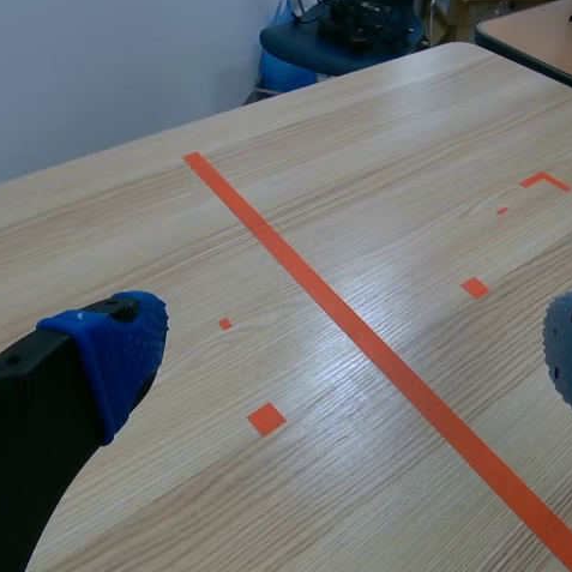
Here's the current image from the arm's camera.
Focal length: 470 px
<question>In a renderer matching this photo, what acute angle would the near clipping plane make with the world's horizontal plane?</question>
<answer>About 42°.</answer>
